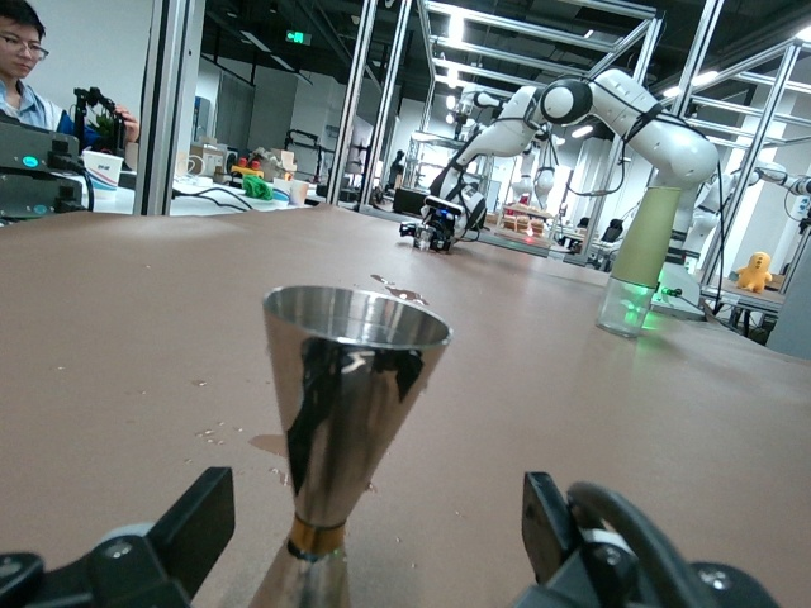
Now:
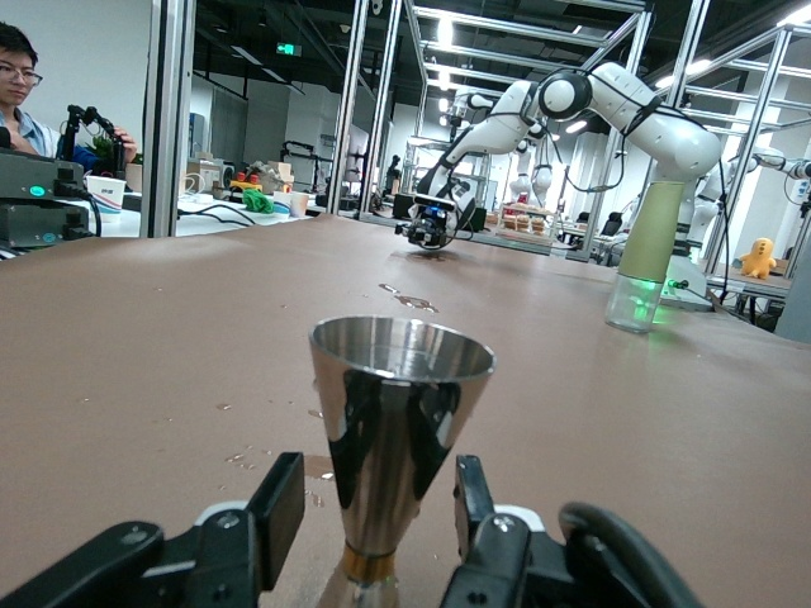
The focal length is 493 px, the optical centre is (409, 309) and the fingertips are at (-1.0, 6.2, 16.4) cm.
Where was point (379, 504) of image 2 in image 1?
[330, 474]
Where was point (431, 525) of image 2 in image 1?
[397, 509]
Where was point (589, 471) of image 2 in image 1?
[563, 467]
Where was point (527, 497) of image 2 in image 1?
[497, 488]
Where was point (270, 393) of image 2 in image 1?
[249, 372]
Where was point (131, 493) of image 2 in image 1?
[95, 461]
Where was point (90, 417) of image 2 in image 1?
[63, 385]
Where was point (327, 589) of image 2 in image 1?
[274, 563]
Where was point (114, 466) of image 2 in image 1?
[81, 434]
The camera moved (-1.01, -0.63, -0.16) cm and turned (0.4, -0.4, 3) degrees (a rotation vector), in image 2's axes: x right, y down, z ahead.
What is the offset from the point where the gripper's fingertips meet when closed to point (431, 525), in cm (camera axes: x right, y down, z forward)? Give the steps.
Same point in image 1: (397, 509)
Lens distortion: small
With the camera's turn undone = (397, 509) rotated by (-0.4, 0.4, -3) degrees = (411, 513)
Parallax in x = 411 - 431 = -20 px
Pixels from centre = 411 - 409 = 2 px
Depth = (focal length · move right - pixels from centre · move ahead) / parallax = (493 · (-1.01) - 2 · (-0.16)) / (-20) = (-497.93 - (-0.32)) / (-20) = -497.61 / (-20) = 24.9 cm
Right of the camera = (x - centre x) · depth / focal length = (431 - 409) · 24.9 / 493 = 1.1 cm
Down from the camera = (y - centre y) · depth / focal length = (525 - 309) · 24.9 / 493 = 10.9 cm
Offset = (right, down, depth) - fingertips = (1.1, 10.9, 24.9) - (-1.0, 6.2, 16.4) = (2.1, 4.7, 8.5) cm
Between the fingers? no
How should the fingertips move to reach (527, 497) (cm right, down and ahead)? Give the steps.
Same point in image 1: (497, 488)
Lens distortion: small
With the camera's turn undone = (497, 488) rotated by (-0.4, 0.4, -3) degrees = (510, 487)
Parallax in x = 510 - 527 = -17 px
Pixels from centre = 510 - 409 = 101 px
Depth = (focal length · move right - pixels from centre · move ahead) / parallax = (493 · (-1.01) - 101 · (-0.16)) / (-17) = (-497.93 - (-16.16)) / (-17) = -481.77 / (-17) = 28.3 cm
Right of the camera = (x - centre x) · depth / focal length = (527 - 409) · 28.3 / 493 = 6.8 cm
Down from the camera = (y - centre y) · depth / focal length = (497 - 309) · 28.3 / 493 = 10.8 cm
Offset = (right, down, depth) - fingertips = (6.8, 10.8, 28.3) - (-1.0, 6.2, 16.4) = (7.8, 4.6, 11.9) cm
Between the fingers? no
